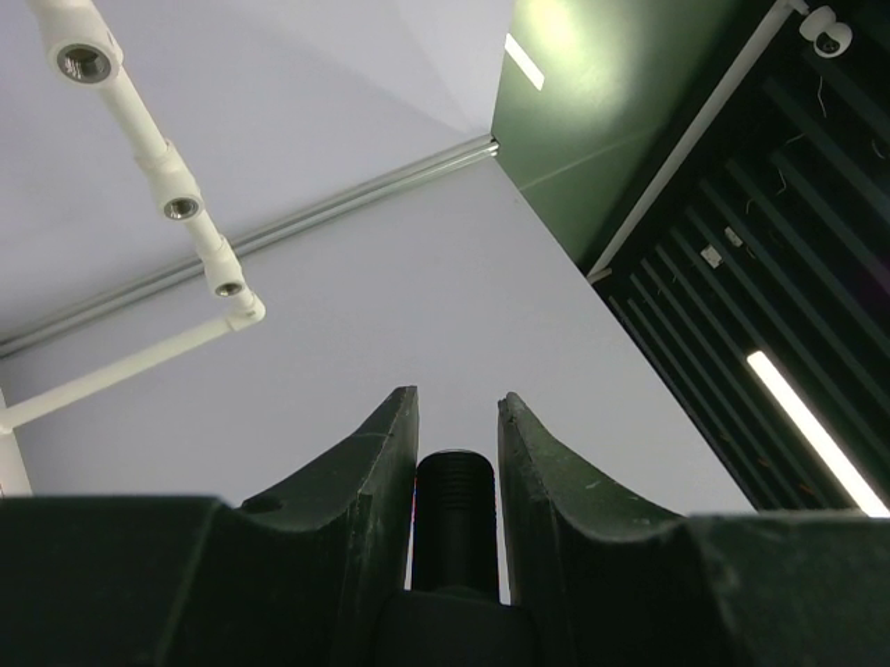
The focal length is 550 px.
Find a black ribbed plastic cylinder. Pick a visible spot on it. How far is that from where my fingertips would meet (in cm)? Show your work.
Where the fingertips would meet: pixel (455, 404), depth ≈ 14.9 cm
Black ribbed plastic cylinder: pixel (455, 542), depth ≈ 12.6 cm
Ahead = object depth - fingertip depth = 12.6 - 14.9 = -2.3 cm
Right of the fingertips ≈ 0.0 cm
Down from the fingertips ≈ 2.9 cm
Total distance = √(ahead² + right² + down²) = √((-2.3)² + 0.0² + 2.9²) = 3.7 cm
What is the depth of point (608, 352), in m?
0.941
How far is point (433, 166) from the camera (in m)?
1.042
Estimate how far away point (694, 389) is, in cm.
257.1
